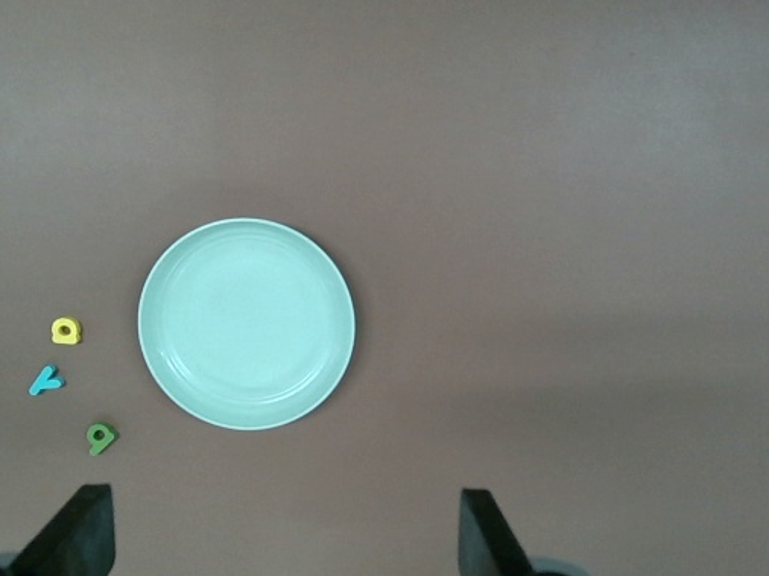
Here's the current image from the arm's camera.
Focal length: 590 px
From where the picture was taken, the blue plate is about 55.4 cm away.
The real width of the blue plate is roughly 19.7 cm.
